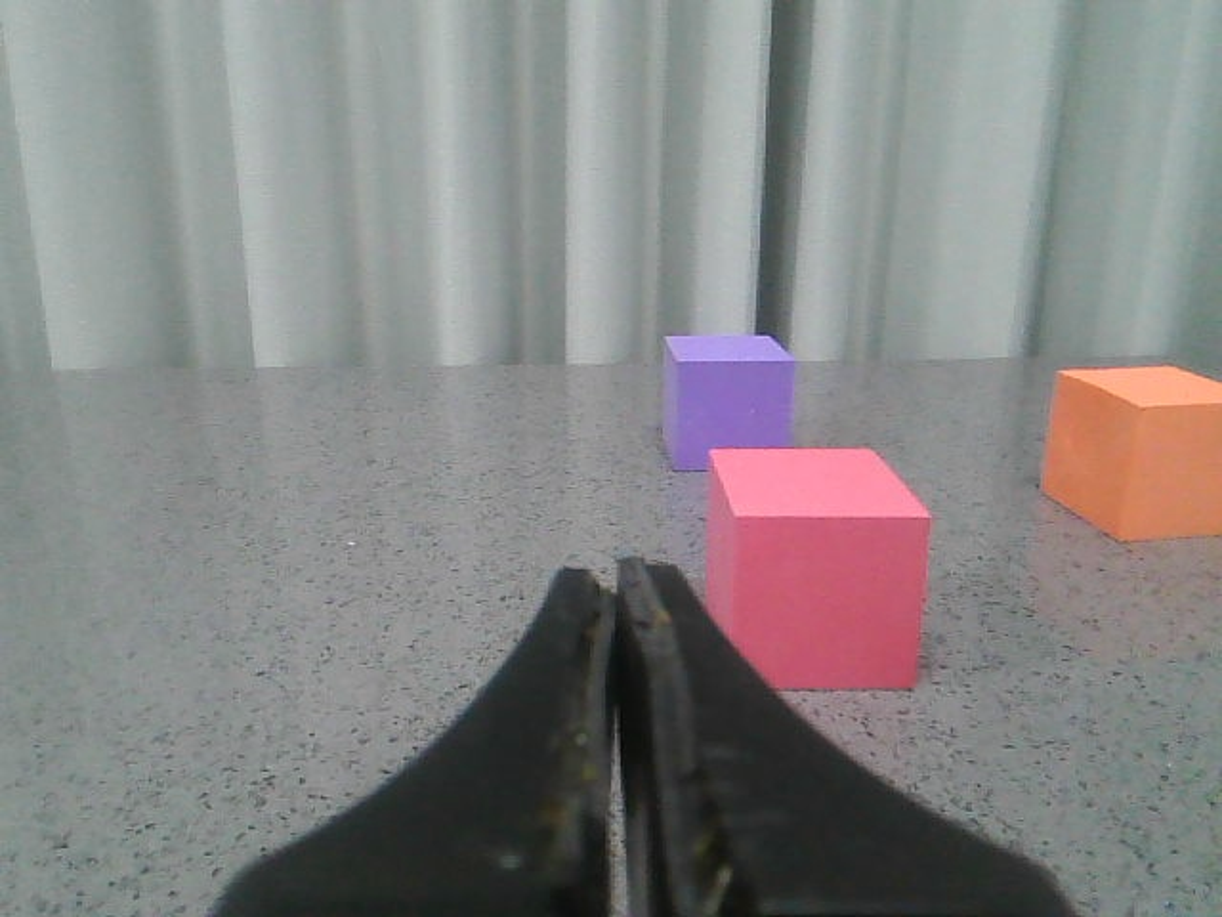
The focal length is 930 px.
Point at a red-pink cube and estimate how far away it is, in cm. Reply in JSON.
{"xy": [816, 572], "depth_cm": 29.0}
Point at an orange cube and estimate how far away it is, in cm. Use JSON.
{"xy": [1135, 430], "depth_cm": 40.0}
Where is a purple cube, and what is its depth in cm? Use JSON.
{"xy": [728, 396], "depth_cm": 48.2}
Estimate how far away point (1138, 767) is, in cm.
26.8
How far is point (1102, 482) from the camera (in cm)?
42.3
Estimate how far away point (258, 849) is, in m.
0.24
